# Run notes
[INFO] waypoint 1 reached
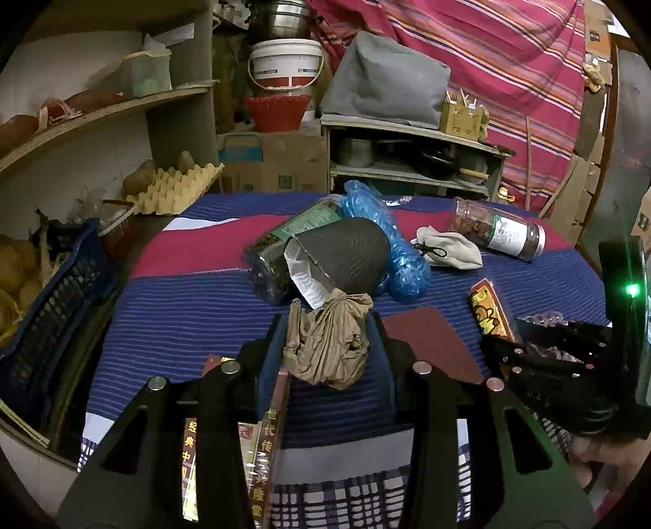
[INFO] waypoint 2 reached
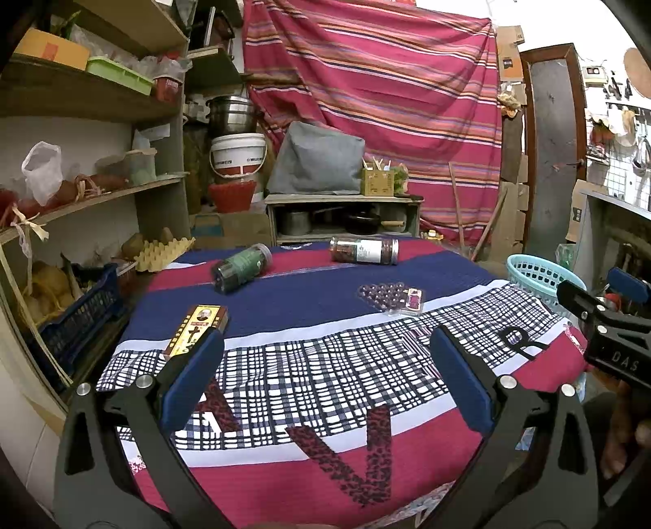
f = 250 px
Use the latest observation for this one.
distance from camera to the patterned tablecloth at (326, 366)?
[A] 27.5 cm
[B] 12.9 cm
A
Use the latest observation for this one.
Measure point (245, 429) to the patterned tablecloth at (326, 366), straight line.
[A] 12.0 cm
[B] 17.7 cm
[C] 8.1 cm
A
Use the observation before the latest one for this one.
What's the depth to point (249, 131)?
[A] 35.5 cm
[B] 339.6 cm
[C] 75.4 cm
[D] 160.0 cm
C
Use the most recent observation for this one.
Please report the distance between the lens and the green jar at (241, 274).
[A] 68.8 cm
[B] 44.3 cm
B
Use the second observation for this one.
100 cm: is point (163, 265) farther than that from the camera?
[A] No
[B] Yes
A
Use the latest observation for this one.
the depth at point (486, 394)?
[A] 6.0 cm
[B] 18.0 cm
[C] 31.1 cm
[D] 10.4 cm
A
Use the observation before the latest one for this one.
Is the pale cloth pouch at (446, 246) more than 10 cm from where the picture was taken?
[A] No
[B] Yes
B
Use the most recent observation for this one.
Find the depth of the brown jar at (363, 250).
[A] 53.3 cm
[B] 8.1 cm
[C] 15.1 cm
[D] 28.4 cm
A
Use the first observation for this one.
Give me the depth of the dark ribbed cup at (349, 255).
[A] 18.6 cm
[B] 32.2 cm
A
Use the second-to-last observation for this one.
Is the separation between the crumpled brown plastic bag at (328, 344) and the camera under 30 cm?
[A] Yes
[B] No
A
